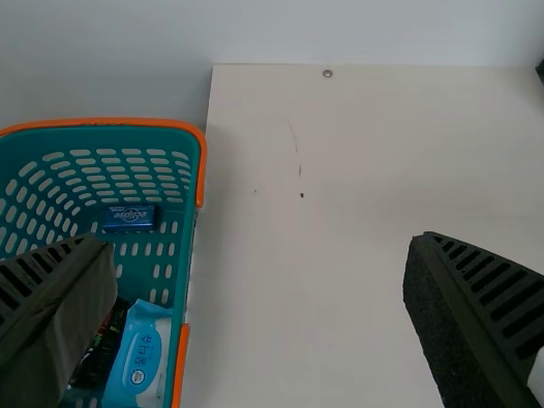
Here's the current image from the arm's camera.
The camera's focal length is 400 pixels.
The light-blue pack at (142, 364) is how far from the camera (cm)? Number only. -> 49.2
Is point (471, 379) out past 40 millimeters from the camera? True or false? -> true
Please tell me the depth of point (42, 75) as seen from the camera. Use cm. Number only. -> 62.5
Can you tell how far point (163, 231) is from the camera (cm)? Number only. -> 63.4
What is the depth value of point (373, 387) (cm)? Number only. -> 39.5
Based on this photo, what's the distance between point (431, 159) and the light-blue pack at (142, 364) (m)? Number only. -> 0.445
